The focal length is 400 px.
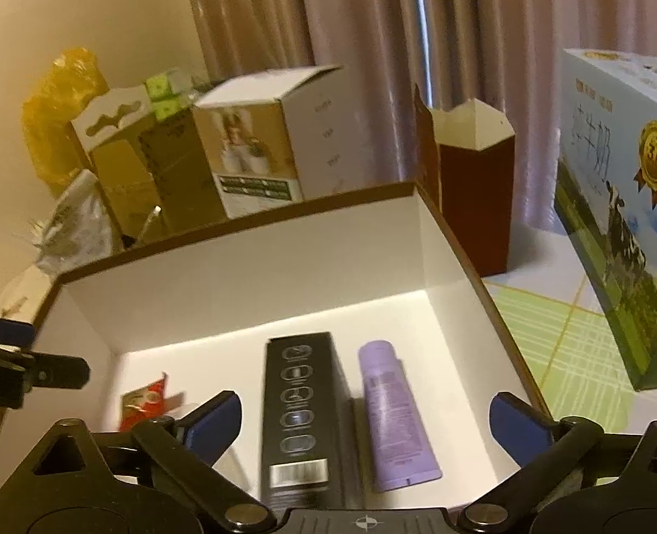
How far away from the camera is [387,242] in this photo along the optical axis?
0.338 m

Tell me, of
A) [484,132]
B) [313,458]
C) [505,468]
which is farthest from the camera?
[484,132]

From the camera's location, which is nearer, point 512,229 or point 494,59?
point 512,229

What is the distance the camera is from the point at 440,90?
3.663 ft

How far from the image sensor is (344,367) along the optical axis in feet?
1.066

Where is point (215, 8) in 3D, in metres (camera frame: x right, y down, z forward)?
(-0.498, -1.099, 1.446)

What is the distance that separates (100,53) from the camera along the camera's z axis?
50.91 inches

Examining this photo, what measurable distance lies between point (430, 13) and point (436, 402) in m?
1.103

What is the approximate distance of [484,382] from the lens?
225 millimetres

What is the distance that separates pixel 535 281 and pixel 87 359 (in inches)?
17.18

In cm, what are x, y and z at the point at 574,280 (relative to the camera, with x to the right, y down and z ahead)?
(23.4, 1.0, 34.2)

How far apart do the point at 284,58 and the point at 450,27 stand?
2.016 ft

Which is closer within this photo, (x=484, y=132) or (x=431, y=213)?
(x=431, y=213)

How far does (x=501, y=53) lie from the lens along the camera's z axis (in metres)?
0.962

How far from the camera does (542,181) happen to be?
1136mm

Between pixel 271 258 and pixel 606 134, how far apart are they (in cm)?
29.7

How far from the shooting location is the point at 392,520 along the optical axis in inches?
2.11

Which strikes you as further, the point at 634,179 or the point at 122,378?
the point at 122,378

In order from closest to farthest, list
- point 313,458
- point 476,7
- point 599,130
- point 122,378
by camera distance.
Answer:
point 313,458 → point 599,130 → point 122,378 → point 476,7

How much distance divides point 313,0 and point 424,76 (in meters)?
0.458

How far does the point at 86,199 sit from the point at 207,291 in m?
0.818

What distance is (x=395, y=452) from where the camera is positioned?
245mm

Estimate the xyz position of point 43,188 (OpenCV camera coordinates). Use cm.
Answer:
(-111.4, -32.5, 129.4)
